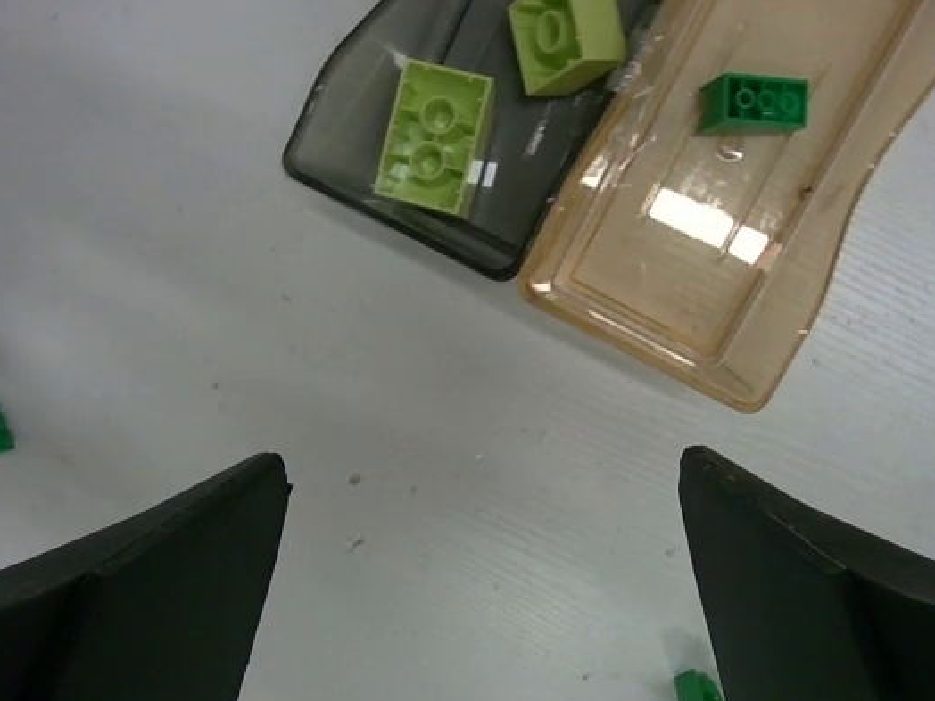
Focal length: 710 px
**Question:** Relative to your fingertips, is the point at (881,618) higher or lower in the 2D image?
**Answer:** lower

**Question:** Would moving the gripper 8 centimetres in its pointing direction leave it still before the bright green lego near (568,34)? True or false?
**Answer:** true

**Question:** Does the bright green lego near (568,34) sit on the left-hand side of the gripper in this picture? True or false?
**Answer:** false

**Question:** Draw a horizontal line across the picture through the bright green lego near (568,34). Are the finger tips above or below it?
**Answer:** below

